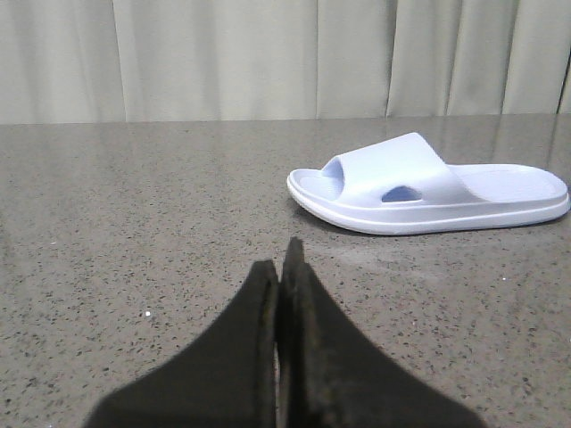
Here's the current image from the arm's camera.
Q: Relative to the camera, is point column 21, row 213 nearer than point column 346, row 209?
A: no
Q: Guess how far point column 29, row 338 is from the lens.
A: 241mm, roughly.
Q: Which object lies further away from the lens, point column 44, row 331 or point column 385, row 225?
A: The more distant is point column 385, row 225.
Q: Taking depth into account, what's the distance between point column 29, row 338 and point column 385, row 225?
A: It's about 245mm.
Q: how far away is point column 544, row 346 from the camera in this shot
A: Point column 544, row 346 sits about 229mm away.
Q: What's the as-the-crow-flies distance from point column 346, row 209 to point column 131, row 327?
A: 177mm
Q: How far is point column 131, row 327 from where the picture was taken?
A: Roughly 248mm from the viewpoint.
